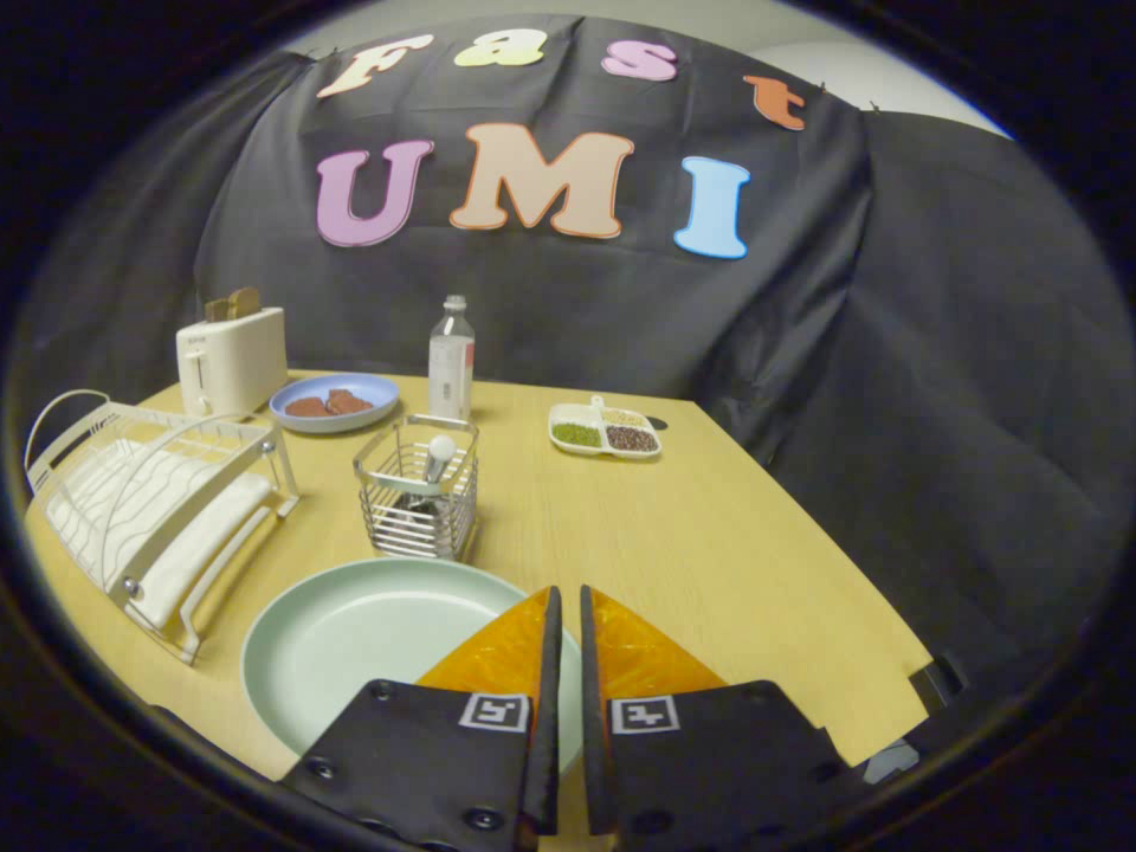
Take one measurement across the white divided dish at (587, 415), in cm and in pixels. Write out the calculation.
True size ≈ 15.9 cm
Edges: (548, 422), (654, 429)
Apparent size = √((654 - 548)² + (429 - 422)²) = 106 px
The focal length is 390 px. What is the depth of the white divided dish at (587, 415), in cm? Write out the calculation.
Distance from the camera = focal length × true size / apparent size = 390 × 15.9 / 106 = 58.5 cm
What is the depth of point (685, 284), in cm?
75.1
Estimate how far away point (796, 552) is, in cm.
36.3
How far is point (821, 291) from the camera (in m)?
0.762
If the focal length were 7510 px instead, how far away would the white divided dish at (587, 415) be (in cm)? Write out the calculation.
Distance from the camera = focal length × true size / apparent size = 7510 × 15.9 / 106 = 1126.5 cm
